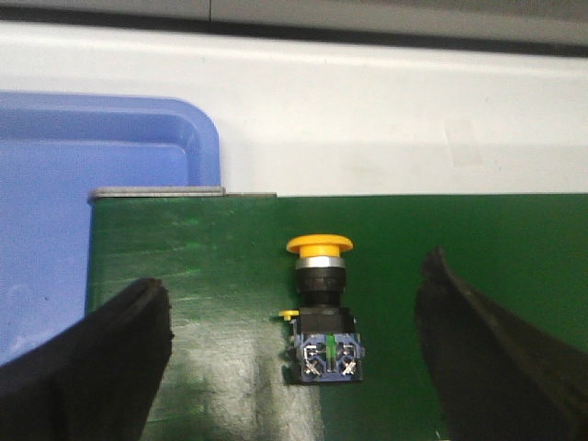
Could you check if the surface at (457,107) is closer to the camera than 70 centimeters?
Yes.

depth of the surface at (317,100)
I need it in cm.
Around 39.9 centimeters.

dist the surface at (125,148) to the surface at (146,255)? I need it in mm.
Around 122 millimeters.

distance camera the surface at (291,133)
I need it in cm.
Around 38.2 centimeters.

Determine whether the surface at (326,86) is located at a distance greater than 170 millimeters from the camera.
Yes.

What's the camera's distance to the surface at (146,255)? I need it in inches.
Around 10.2 inches.

